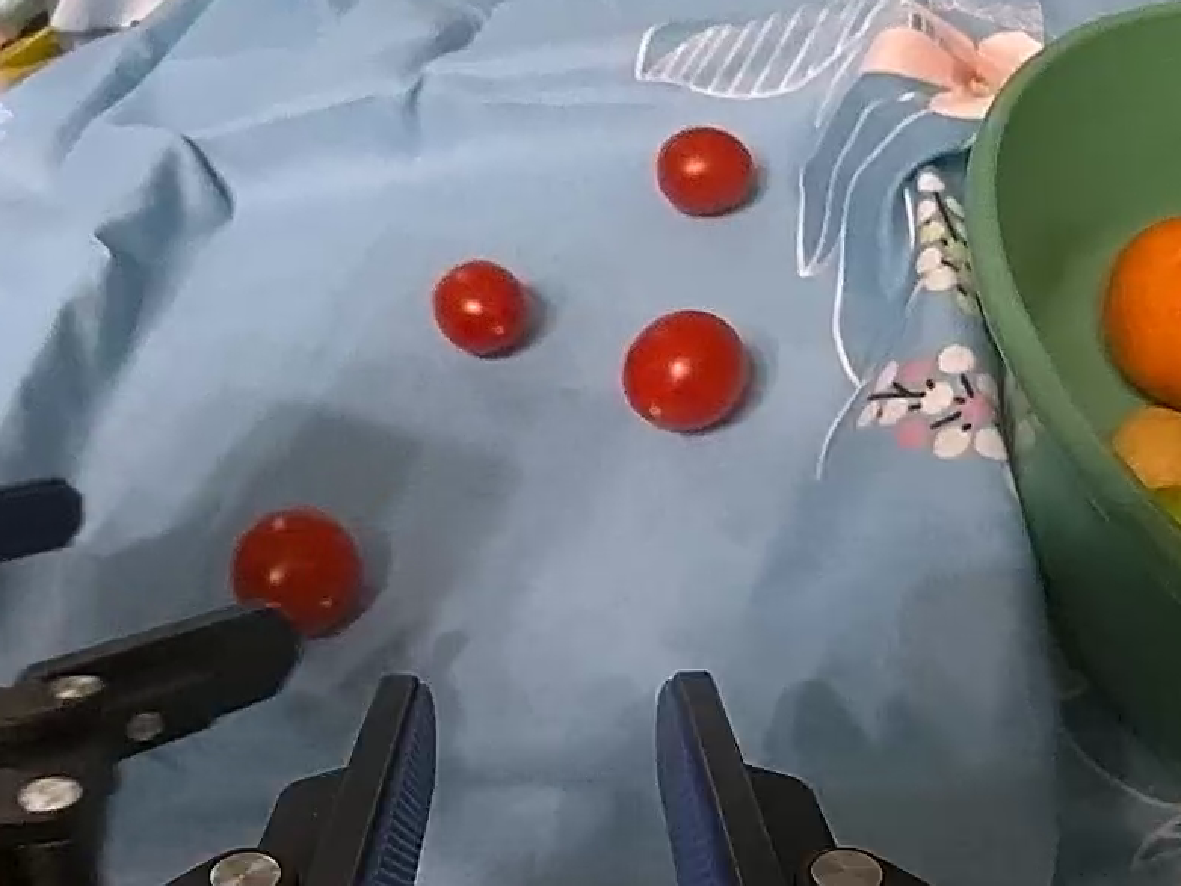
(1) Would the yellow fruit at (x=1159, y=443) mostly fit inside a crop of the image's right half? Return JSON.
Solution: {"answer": "yes"}
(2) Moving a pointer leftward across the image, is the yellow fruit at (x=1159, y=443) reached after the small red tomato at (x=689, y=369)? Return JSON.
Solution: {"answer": "no"}
